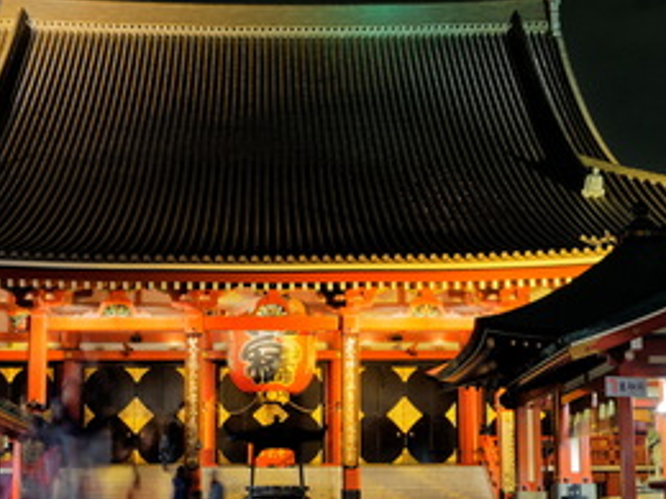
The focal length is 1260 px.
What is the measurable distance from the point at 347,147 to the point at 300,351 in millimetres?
5977

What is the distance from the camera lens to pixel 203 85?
26872mm

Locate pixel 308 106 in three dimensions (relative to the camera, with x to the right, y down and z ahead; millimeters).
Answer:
(-514, -3014, 26448)

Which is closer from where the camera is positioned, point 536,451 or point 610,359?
point 610,359

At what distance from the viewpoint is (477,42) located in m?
28.0

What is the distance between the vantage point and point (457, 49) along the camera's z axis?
27.9 meters

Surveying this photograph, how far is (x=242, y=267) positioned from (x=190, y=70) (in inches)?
335

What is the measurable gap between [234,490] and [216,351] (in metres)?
2.89

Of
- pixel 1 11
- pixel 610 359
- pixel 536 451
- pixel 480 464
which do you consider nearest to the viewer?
pixel 610 359

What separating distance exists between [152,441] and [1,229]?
5.63 meters

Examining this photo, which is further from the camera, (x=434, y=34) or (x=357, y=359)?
(x=434, y=34)

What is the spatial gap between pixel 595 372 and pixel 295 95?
13.7 meters

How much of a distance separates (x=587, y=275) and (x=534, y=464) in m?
3.57

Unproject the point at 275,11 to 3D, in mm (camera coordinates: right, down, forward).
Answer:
(-1287, -5309, 28058)

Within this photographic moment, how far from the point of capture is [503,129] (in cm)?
2561

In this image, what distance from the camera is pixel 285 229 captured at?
2145 cm

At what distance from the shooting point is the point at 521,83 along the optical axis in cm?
2684

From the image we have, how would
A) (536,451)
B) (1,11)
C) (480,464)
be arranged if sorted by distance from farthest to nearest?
(1,11) > (480,464) > (536,451)

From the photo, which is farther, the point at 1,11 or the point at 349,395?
the point at 1,11

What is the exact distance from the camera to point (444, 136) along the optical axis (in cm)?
2544

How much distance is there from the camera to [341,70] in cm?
2746

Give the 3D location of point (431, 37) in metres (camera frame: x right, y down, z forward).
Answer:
(2.19, -4.74, 28.11)

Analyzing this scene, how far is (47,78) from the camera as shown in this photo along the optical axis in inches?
1049
